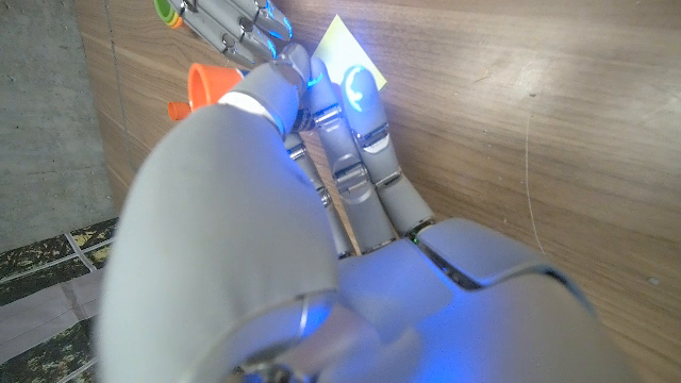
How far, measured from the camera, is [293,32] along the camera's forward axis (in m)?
0.25

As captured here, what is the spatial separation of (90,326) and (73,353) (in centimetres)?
6.0

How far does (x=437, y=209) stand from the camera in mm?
204

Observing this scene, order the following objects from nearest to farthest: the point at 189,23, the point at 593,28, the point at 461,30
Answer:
the point at 593,28
the point at 461,30
the point at 189,23

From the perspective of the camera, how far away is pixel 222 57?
1.060ft

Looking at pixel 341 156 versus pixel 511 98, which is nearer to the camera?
pixel 341 156

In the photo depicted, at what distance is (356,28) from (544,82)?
14.6 cm

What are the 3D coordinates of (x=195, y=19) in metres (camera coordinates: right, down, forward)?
(-0.111, -0.129, 0.188)

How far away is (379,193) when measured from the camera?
120mm

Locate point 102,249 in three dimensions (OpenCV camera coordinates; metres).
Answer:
(-0.712, 0.148, 0.730)

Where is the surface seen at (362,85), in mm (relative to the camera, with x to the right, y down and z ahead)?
(11, -42, 99)

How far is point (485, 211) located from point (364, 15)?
7.08 inches

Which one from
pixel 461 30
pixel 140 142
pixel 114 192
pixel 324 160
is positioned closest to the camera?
pixel 461 30

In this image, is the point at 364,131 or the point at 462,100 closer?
the point at 364,131

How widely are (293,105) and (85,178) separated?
1019 millimetres

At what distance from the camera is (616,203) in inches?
5.70

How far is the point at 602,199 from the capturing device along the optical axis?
148mm

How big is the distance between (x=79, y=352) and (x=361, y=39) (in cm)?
73.8

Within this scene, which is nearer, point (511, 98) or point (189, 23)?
point (511, 98)

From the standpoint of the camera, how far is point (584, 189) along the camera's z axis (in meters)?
0.15

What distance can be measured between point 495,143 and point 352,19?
153mm

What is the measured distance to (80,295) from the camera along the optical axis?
59.0 centimetres

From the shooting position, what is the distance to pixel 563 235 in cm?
16.2
